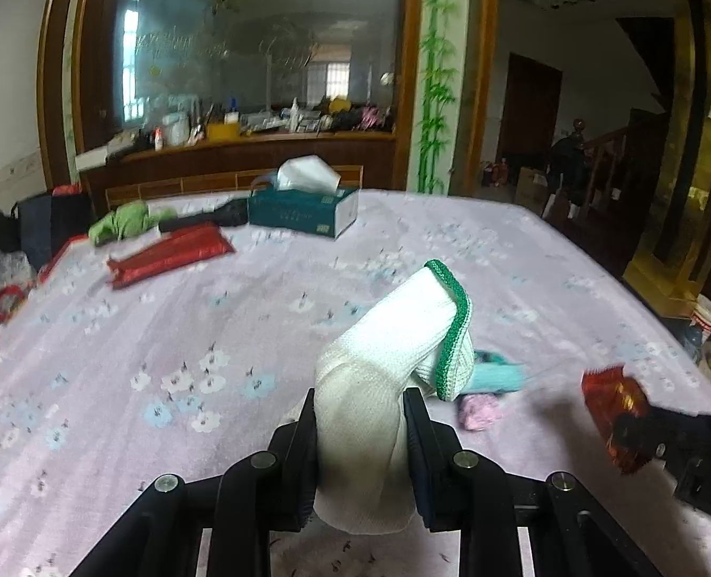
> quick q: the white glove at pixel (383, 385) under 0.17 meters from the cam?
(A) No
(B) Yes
B
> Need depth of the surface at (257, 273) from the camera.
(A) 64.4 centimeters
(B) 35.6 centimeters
B
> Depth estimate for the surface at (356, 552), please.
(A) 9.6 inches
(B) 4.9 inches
B
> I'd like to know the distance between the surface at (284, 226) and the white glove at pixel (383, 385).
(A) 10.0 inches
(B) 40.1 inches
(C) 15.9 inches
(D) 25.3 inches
C
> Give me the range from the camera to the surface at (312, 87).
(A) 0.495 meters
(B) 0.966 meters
B
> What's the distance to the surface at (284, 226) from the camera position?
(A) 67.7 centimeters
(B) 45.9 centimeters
B
